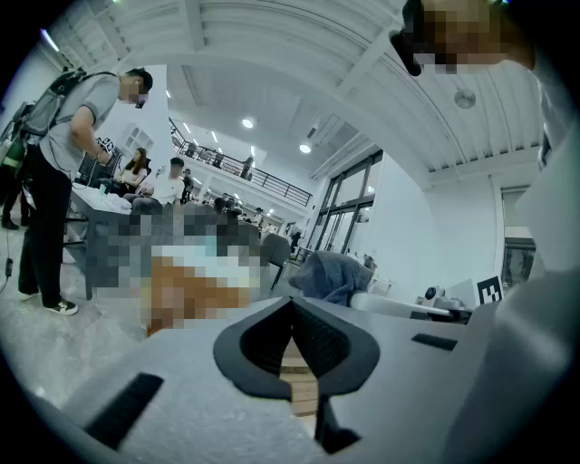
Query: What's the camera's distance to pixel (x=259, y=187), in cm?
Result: The camera is 627 cm from pixel (x=259, y=187).
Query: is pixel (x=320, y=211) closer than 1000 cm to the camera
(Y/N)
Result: Y
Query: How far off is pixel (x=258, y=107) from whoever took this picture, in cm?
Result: The camera is 408 cm from pixel (x=258, y=107).
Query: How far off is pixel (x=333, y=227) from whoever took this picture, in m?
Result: It's about 4.82 m away.
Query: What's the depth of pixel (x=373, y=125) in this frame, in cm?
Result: Pixel (x=373, y=125) sits about 125 cm away.
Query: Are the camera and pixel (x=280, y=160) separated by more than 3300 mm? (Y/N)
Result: Y
